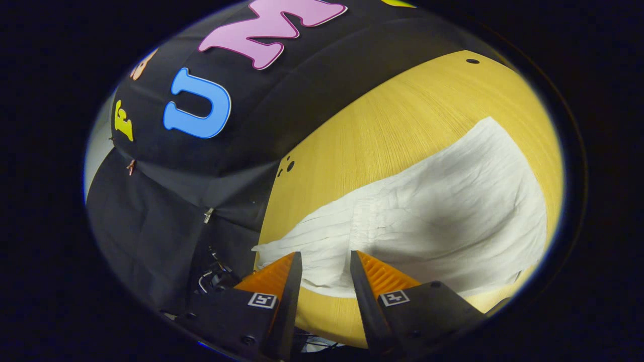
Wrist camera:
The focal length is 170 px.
> Is distance camera to the table located at <383, 125> smaller than 20 centimeters?
Nope
> What is the depth value of the spot at pixel <221, 242>? Tell me briefly.
Approximately 89.7 centimeters.
> Let me know the depth of the spot at pixel <225, 241>. Tell me briefly.
It's 90.3 centimeters away.
> How far does the camera sit from the spot at pixel <273, 79>? Tell me briefly.
Approximately 34.1 centimeters.
